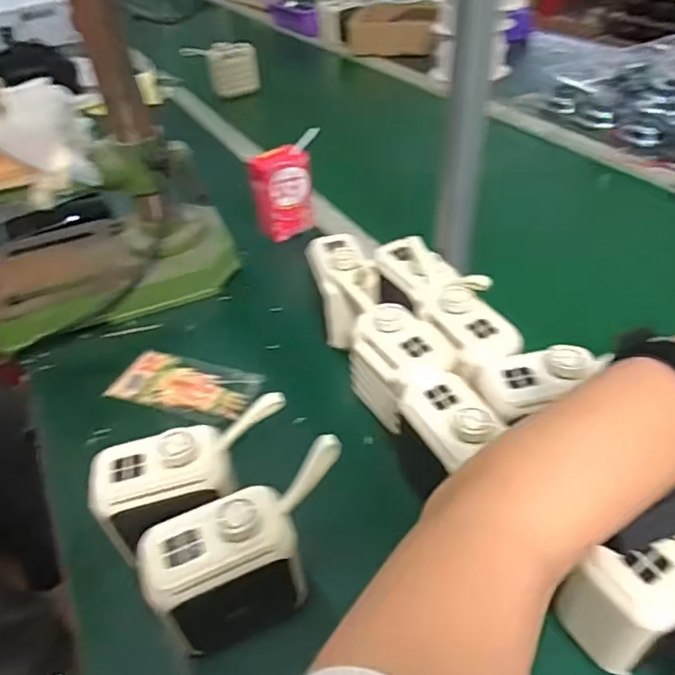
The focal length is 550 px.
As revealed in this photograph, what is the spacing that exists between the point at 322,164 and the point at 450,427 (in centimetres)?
141.0

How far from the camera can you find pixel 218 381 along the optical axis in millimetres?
544

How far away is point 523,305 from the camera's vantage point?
0.855 meters

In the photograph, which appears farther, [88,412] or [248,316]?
[248,316]

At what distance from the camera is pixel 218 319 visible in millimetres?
620

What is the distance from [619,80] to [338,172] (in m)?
0.902

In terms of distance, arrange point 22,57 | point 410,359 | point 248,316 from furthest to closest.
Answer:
point 22,57 > point 248,316 > point 410,359

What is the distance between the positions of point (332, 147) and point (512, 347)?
4.362ft

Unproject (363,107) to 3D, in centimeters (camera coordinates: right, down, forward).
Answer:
(7.3, -64.8, 155.5)

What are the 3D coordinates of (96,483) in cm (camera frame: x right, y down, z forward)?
(-16.0, 9.7, 36.7)

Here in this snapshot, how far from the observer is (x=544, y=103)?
102.3cm

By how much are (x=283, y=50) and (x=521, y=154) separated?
0.768 metres

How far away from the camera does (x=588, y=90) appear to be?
0.969 metres

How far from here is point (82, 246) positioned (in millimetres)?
706

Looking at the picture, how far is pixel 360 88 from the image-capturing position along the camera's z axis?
1.529m

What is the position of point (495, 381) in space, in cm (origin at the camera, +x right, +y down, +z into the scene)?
(11.5, 3.2, 40.4)

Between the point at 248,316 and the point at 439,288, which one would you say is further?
the point at 248,316

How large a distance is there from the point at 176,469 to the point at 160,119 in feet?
3.431

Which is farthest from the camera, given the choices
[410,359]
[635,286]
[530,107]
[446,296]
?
[530,107]

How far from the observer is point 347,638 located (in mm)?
181

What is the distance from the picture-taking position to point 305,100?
155.7cm

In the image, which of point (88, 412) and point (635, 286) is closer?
point (88, 412)

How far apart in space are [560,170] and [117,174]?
783 millimetres
